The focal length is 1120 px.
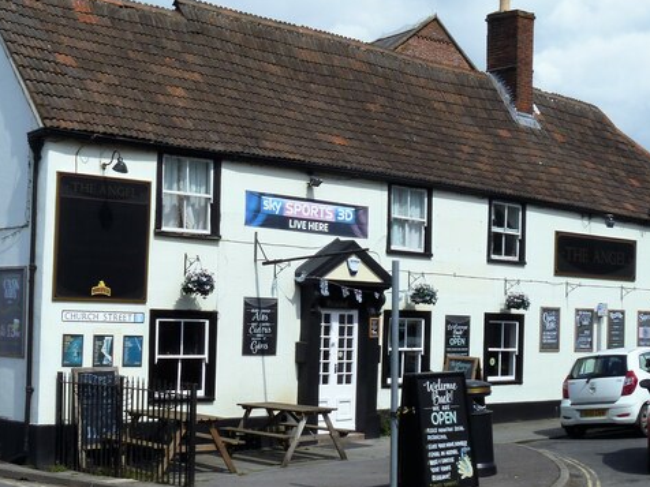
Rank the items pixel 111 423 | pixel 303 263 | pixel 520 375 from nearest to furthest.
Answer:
1. pixel 111 423
2. pixel 303 263
3. pixel 520 375

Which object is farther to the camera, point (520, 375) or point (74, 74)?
point (520, 375)

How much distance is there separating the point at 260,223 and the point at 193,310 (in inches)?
81.0

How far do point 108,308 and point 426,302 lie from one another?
22.7ft

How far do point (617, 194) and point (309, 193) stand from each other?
10.4 m

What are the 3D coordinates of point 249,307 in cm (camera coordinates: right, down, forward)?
(-128, 109, 1890)

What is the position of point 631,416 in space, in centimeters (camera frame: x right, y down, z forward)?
(556, 315, 2021)

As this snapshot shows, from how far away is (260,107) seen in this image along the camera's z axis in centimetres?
2046

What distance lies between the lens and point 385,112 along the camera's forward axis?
23493mm

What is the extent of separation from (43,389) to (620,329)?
50.3 feet

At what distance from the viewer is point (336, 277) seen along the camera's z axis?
1992cm

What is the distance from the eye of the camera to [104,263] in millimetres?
17076

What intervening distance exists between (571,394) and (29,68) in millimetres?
11286

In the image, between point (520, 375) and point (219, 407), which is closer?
point (219, 407)

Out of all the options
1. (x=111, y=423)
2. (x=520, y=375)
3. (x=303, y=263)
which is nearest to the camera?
(x=111, y=423)

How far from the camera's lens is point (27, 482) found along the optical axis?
15.6m

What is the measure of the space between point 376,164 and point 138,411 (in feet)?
25.5

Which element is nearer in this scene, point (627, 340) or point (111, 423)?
point (111, 423)

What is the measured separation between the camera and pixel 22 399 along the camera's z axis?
55.4ft

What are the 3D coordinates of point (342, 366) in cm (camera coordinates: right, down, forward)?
(31, 226, 2045)

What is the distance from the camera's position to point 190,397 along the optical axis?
1383cm

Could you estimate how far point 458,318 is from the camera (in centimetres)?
2271

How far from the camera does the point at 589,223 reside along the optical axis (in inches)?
1022
